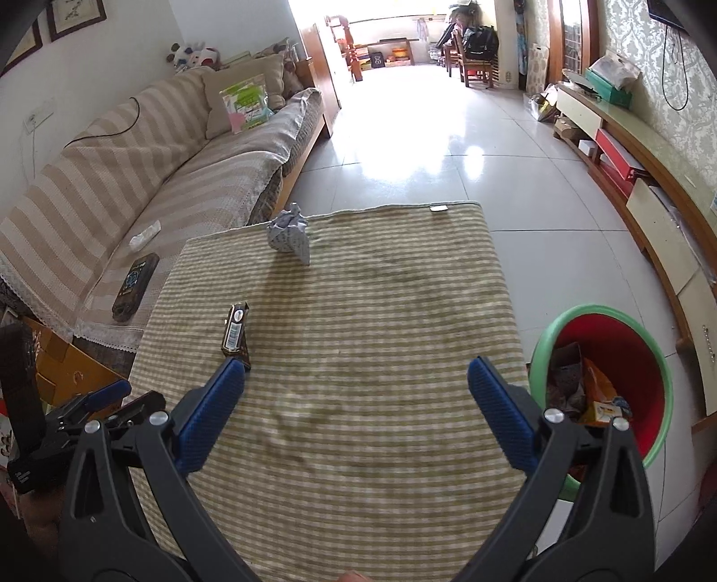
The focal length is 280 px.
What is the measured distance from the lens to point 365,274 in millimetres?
341

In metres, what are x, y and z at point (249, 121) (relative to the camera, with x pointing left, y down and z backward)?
(0.514, -0.759, -1.090)

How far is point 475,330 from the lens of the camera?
0.26 metres

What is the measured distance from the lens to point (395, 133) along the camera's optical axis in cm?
156.6

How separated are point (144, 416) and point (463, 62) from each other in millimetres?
3098

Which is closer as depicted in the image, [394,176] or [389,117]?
[394,176]

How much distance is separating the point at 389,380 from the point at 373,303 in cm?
9.3

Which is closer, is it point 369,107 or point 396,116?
point 396,116

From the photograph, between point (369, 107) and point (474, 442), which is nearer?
point (474, 442)

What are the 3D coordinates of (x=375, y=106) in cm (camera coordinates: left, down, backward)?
(-16.0, -147.9, -200.2)

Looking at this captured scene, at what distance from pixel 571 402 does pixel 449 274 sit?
11.35 inches

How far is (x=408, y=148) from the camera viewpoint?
141.4cm

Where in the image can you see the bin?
(601, 381)

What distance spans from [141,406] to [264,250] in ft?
1.01

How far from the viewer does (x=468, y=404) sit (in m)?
0.22

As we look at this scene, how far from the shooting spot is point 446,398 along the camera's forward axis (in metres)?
0.23

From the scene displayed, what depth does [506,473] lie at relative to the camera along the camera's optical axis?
0.560ft

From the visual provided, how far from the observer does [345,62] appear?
2.46 metres
